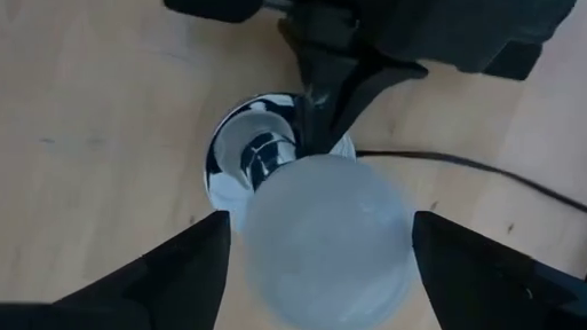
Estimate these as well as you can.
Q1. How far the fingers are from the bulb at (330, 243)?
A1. 0.6 cm

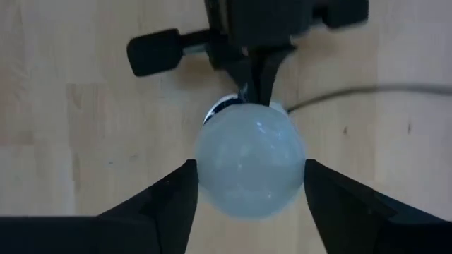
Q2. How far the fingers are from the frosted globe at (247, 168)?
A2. 0.9 cm

